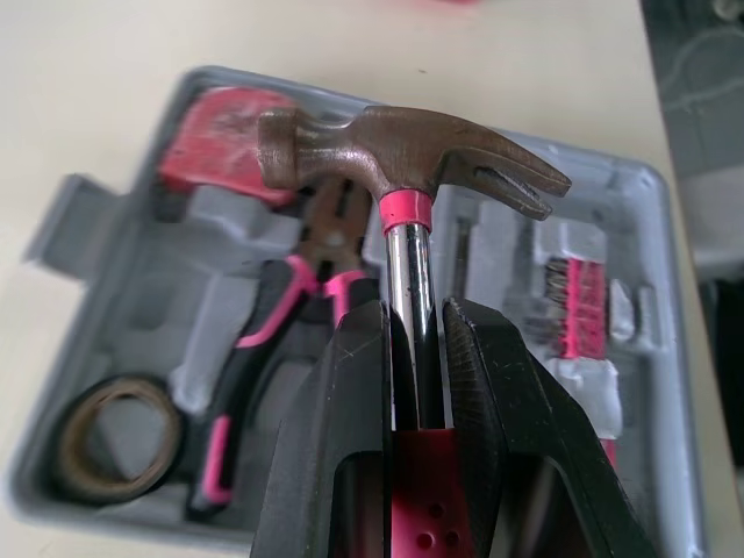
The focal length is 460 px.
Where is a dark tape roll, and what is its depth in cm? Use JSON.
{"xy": [78, 476], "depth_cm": 15.7}
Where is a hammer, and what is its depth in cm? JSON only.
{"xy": [401, 151], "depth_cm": 10.8}
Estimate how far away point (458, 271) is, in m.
0.205
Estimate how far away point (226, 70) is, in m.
0.219
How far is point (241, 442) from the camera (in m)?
0.172
